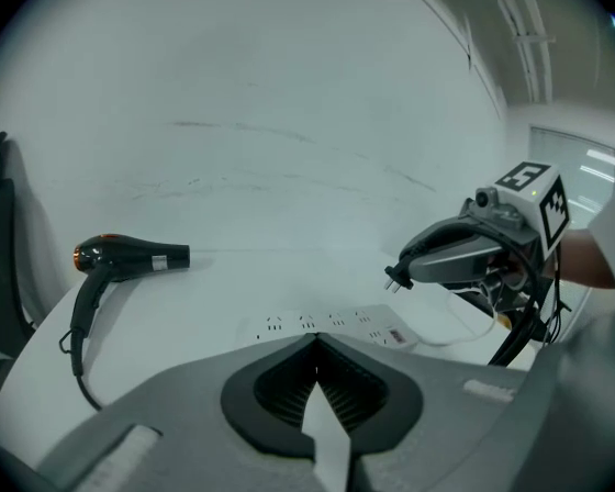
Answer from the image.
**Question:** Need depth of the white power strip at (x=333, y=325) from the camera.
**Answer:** ~20.9 cm

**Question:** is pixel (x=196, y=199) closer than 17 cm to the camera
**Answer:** no

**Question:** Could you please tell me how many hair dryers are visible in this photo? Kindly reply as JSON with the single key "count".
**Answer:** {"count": 1}

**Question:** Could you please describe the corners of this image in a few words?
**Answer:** Dark and vignetted.

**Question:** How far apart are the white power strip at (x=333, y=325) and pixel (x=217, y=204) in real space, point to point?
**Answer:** ~37.0 cm

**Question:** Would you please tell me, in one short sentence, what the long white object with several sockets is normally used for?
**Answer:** It is used to supply electricity to several plugged-in devices at once.

